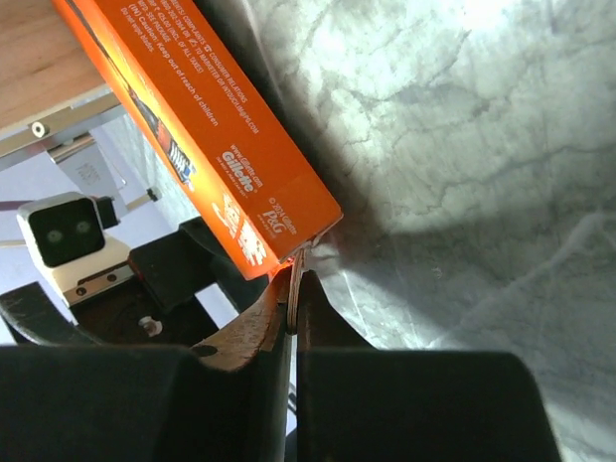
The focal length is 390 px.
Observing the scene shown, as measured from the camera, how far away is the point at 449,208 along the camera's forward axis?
83 millimetres

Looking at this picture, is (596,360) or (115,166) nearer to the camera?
(596,360)

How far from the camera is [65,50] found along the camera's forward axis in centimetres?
20.1

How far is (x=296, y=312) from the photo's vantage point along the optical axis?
10.4 centimetres

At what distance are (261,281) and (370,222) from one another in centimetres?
13.5

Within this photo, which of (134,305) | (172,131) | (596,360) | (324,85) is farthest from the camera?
(134,305)

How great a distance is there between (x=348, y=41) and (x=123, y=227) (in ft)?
2.488

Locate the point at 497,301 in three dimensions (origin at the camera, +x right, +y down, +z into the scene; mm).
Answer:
(43, 16, 88)

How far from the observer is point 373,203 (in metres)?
0.107

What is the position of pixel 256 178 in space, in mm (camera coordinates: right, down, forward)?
(-14, -15, 109)

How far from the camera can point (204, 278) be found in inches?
11.14

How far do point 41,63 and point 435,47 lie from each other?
0.702 feet

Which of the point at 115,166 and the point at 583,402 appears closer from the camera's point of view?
the point at 583,402

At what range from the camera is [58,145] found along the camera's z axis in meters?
0.262

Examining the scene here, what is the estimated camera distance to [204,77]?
0.362 feet

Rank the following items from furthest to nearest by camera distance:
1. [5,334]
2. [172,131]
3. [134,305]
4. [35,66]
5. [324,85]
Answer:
[5,334] → [134,305] → [35,66] → [172,131] → [324,85]

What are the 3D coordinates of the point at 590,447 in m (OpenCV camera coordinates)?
(0.066, 0.051, 0.090)

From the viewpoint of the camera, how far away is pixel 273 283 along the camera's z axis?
128 mm

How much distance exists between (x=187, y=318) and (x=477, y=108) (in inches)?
10.00

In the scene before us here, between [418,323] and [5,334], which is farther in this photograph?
[5,334]

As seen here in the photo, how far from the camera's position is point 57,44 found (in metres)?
0.199

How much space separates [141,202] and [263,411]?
627mm

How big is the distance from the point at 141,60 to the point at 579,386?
135 millimetres
